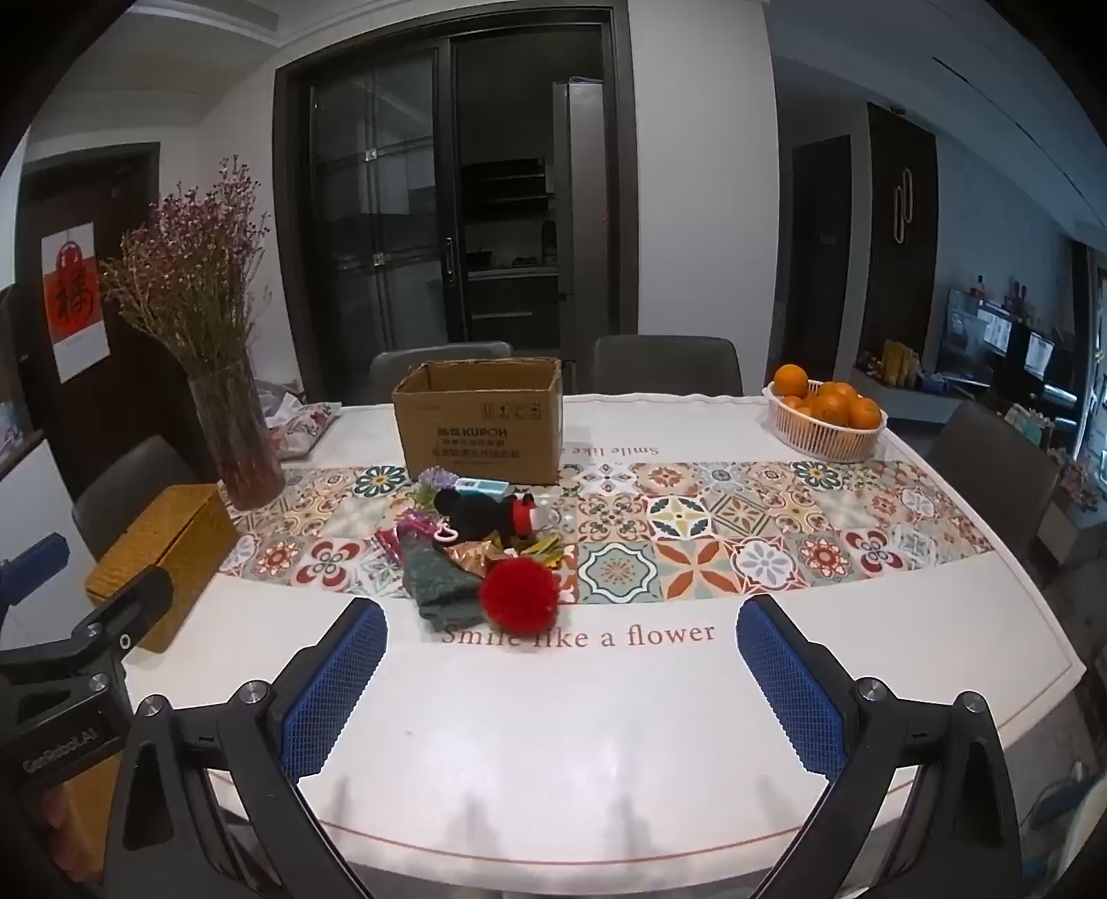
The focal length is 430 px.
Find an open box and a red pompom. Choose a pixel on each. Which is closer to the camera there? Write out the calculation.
Open box: at (478, 422), depth: about 58.0 cm
Red pompom: at (519, 597), depth: about 38.7 cm
Comparison: 38.7 < 58.0
Closer: red pompom
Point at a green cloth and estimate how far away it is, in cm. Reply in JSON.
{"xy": [443, 588], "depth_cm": 40.6}
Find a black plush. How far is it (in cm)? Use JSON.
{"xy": [485, 515], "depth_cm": 48.7}
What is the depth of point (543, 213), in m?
3.327
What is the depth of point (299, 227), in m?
1.431
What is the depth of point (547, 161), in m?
2.871
